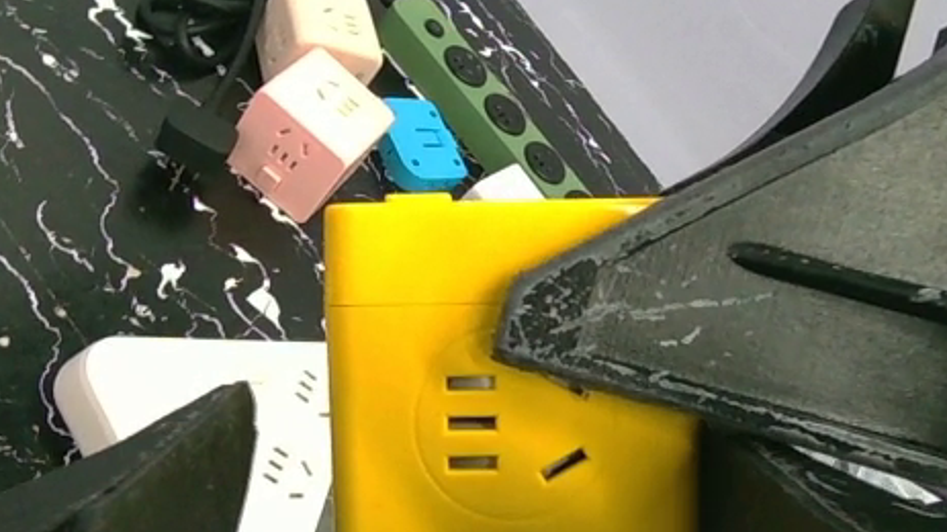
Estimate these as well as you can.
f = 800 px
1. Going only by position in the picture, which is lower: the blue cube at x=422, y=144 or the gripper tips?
In the picture, the gripper tips appear lower than the blue cube at x=422, y=144.
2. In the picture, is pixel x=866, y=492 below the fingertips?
Yes.
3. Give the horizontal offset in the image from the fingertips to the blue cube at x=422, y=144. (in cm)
For the blue cube at x=422, y=144: 3.5cm left.
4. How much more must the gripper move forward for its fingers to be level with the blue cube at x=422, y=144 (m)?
Approx. 0.338m.
